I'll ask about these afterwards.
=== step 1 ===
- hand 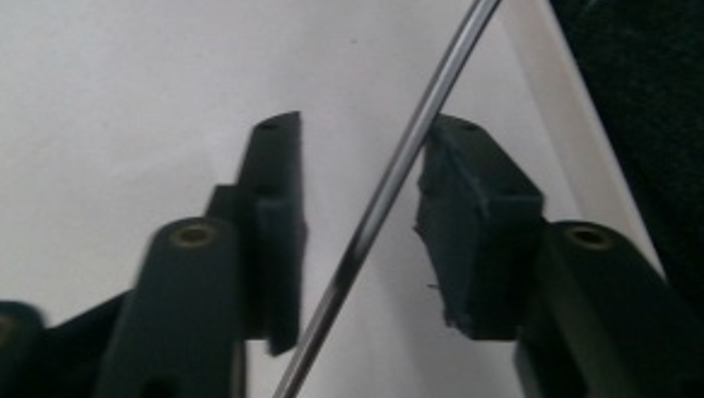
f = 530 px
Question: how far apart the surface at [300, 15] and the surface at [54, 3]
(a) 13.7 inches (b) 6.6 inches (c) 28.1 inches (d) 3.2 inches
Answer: (d)

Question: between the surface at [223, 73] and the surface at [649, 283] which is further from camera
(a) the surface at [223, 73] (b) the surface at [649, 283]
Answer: (a)

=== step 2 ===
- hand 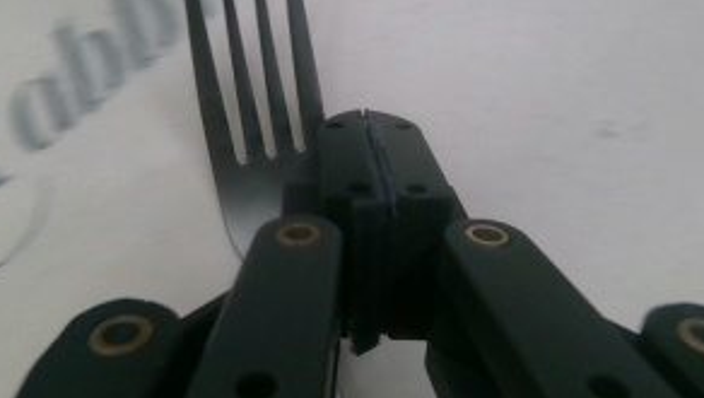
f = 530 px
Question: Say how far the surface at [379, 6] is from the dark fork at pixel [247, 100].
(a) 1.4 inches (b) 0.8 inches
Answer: (a)

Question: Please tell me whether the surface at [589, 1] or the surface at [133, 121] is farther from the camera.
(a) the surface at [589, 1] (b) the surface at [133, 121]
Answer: (a)

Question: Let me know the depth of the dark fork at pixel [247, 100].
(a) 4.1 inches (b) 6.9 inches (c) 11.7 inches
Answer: (a)

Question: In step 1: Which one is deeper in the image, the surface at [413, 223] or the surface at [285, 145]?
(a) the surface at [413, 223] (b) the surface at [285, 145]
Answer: (a)

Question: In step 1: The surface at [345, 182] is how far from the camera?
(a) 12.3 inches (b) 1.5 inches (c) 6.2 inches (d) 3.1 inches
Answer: (c)

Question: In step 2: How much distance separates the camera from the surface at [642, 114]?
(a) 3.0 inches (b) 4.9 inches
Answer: (b)

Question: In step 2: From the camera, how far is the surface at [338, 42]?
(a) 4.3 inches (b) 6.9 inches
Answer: (a)

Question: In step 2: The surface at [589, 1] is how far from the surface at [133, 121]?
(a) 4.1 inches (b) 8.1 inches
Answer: (a)

